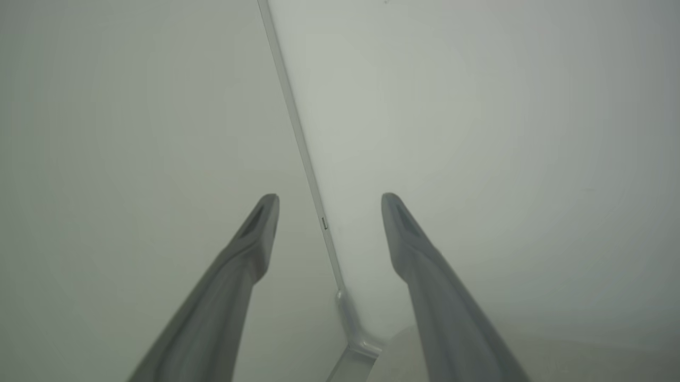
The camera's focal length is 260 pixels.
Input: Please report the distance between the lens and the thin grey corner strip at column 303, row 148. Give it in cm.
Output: 68.4 cm
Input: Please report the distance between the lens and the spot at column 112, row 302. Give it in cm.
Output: 35.1 cm
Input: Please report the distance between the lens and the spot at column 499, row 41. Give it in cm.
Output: 41.7 cm
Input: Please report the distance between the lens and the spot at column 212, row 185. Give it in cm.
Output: 48.1 cm
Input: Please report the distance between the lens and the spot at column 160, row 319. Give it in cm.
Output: 39.7 cm
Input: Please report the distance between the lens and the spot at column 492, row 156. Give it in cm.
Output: 47.9 cm
